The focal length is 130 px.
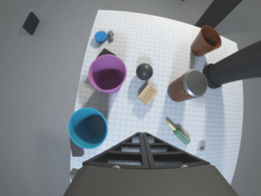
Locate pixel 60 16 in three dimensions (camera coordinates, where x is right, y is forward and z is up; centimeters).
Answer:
(-95.2, 138.6, 112.0)

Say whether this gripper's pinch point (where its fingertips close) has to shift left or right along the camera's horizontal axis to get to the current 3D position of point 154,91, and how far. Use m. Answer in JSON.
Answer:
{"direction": "right", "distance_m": 0.054}

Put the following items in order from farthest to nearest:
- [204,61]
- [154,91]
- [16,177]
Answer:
1. [16,177]
2. [204,61]
3. [154,91]

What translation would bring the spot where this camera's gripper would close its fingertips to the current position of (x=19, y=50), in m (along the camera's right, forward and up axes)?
(-1.568, 1.161, 0.709)

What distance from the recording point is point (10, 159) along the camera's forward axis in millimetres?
1102

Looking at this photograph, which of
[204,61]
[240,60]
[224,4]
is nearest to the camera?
[240,60]

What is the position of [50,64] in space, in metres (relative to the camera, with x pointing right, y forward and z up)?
(-0.921, 1.296, 0.389)

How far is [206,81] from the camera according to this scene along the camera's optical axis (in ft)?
0.89

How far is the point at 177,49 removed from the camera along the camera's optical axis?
409 mm

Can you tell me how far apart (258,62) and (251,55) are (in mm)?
24

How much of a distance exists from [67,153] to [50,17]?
178.0 centimetres

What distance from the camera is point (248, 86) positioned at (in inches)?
56.33

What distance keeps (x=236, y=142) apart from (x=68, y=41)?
172.4 cm

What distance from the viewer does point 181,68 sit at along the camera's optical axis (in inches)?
15.79

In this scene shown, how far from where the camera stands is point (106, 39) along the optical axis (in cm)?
39.2

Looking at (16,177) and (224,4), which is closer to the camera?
(224,4)

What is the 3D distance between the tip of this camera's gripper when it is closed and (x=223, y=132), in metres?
0.42

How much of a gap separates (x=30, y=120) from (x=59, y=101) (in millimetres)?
466

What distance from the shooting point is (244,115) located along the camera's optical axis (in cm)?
136.7

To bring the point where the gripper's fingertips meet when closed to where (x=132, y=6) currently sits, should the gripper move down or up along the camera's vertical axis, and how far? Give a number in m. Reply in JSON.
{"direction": "up", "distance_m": 1.253}

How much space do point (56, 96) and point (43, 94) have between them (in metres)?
0.17

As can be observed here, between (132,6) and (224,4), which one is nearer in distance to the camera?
(224,4)

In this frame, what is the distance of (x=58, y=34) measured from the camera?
1.35m

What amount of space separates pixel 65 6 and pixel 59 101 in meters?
1.38

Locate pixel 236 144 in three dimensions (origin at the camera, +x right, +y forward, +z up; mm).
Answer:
(419, 381, -183)

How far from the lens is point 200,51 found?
14.65 inches

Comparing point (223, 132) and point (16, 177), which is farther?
point (16, 177)
